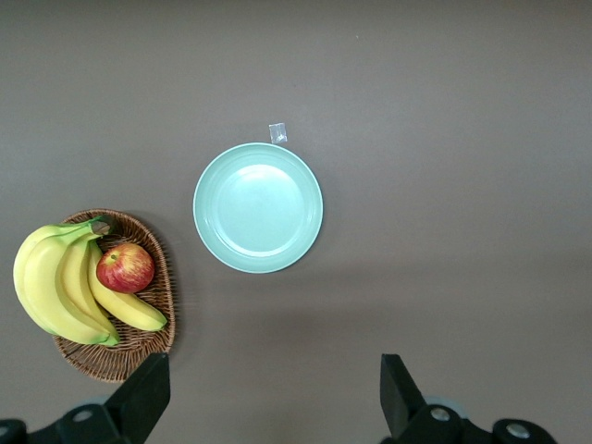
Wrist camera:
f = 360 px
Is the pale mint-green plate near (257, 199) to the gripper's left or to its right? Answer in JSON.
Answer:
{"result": "left"}
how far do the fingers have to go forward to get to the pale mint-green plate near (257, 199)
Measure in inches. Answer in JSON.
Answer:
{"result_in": 15.8}
